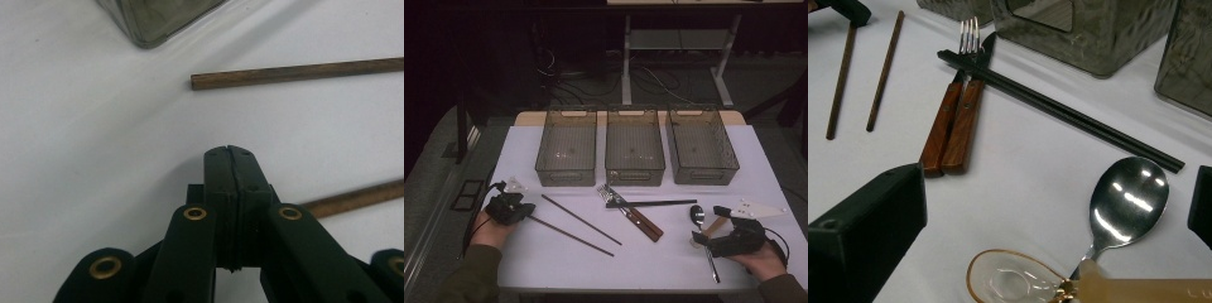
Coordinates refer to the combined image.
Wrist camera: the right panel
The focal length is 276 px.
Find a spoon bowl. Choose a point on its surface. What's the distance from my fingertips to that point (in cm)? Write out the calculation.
Where the fingertips would meet: pixel (1050, 167), depth ≈ 11.2 cm
Spoon bowl: pixel (1128, 201), depth ≈ 14.2 cm
Ahead = object depth - fingertip depth = 14.2 - 11.2 = 3.0 cm
Right of the fingertips ≈ 4.3 cm
Down from the fingertips ≈ 1.9 cm
Distance = √(ahead² + right² + down²) = √(3.0² + 4.3² + 1.9²) = 5.6 cm
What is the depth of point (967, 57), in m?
0.277
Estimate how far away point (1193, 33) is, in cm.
16.3
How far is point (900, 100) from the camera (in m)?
0.249
